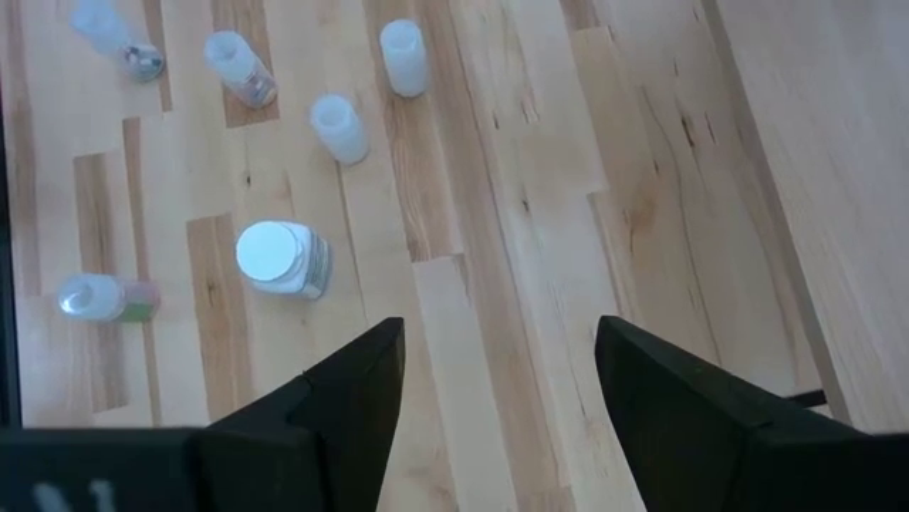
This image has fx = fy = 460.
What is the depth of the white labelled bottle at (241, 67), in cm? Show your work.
Real size ≈ 3.2 cm
Edges: (223, 83), (256, 56)
Apparent size = √((256 - 223)² + (83 - 56)²) = 43 px
Depth = focal length × real size / apparent size = 460 × 3.2 / 43 = 34.2 cm
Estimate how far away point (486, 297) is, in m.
0.371
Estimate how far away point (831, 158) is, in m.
0.239
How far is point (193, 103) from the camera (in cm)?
39.6
